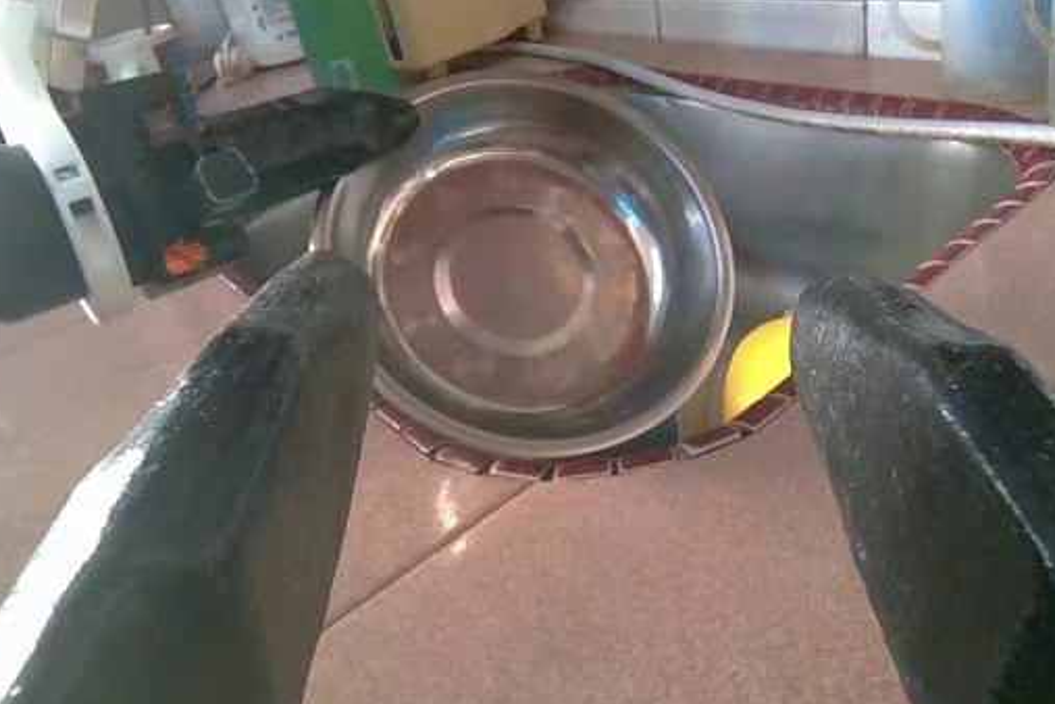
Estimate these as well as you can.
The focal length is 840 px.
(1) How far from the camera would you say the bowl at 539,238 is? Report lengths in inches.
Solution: approximately 12.3 inches
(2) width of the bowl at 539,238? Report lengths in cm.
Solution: approximately 13.2 centimetres
